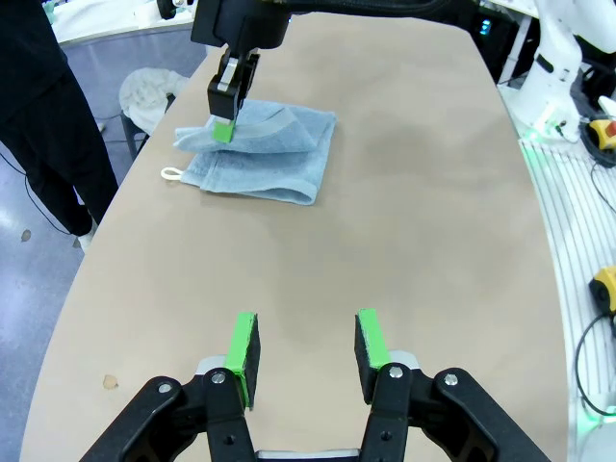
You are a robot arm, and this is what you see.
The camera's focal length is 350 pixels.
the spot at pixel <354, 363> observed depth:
320 millimetres
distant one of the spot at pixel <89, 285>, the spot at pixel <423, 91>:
The spot at pixel <423, 91>
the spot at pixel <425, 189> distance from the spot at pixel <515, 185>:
153 millimetres
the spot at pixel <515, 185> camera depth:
449 millimetres
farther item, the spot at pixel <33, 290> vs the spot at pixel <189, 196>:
The spot at pixel <33, 290>
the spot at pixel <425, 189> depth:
439 millimetres
